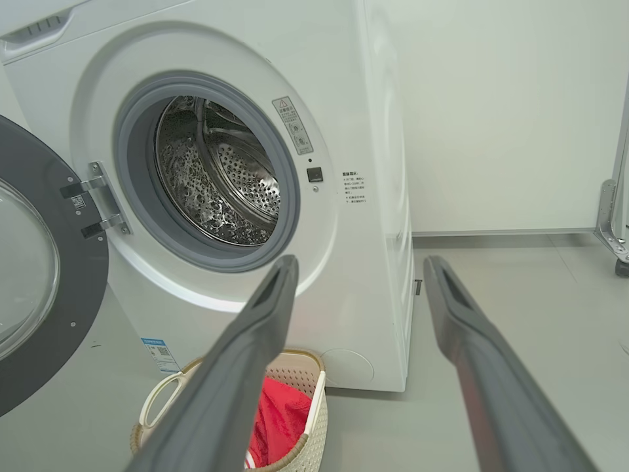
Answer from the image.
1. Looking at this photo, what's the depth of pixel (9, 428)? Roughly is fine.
That's 799 mm.
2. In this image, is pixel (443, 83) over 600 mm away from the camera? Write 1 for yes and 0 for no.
1
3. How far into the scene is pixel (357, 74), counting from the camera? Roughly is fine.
That's 377 mm.
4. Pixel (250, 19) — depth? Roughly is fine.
382 mm, roughly.
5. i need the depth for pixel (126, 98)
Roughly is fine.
It's roughly 498 mm from the lens.
